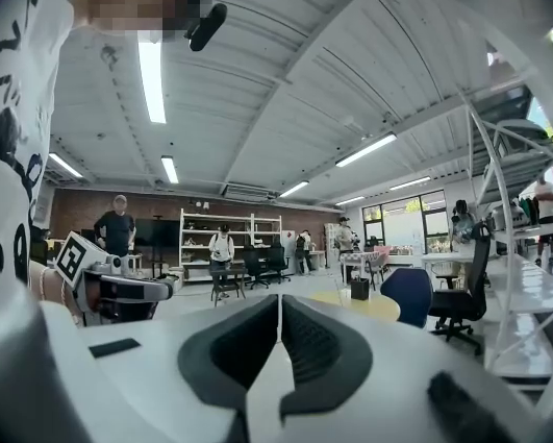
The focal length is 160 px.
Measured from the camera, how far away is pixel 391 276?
3.889 feet

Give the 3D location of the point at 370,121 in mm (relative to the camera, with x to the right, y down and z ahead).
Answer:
(1529, -1638, 2086)

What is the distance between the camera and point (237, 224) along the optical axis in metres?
5.195

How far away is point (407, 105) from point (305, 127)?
1.663 m

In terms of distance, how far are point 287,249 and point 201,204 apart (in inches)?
124.08

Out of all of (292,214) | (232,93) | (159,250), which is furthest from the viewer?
(292,214)

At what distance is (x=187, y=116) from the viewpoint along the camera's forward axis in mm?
1955

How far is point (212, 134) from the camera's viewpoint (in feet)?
8.186

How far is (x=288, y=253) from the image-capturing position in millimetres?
5408

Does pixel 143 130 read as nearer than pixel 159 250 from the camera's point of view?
Yes

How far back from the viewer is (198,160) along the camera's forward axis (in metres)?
3.285

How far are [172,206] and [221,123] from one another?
333.8 cm

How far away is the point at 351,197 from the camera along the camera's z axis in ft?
17.480

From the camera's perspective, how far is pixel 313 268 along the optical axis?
5.746 meters

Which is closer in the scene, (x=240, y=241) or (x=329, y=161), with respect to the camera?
(x=329, y=161)

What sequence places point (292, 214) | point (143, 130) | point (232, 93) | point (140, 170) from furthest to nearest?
point (292, 214), point (140, 170), point (143, 130), point (232, 93)

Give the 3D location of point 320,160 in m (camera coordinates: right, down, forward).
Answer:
(1.019, -1.436, 3.461)

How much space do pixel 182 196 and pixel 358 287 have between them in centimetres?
519.3

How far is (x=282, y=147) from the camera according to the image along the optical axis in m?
2.984

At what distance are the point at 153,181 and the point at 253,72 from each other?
423.2 cm

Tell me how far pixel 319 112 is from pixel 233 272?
2.946m

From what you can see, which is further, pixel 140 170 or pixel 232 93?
pixel 140 170

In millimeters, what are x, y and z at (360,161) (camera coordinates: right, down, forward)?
(2016, -1446, 3359)
